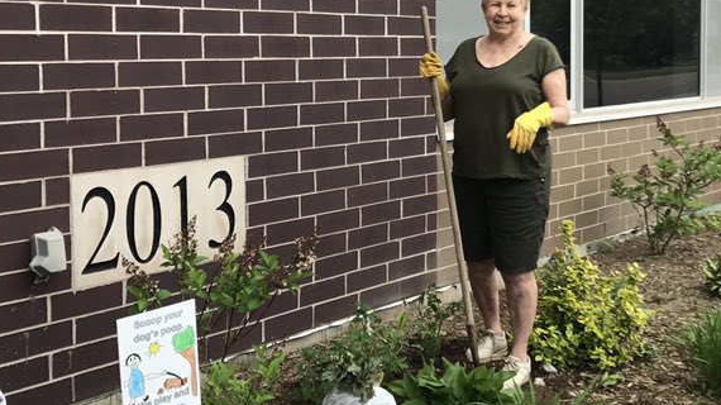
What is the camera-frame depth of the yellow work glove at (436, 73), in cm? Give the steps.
Opposite edges: (422, 56), (448, 96)
Real span parallel to the image plane: about 22.4 cm
Span in the image = sqrt((448 - 422)^2 + (96 - 56)^2) = 48 px
Focal length: about 950 px
Distance from the camera = focal length * real span / span in the image = 950 * 22.4 / 48 = 443.3 cm
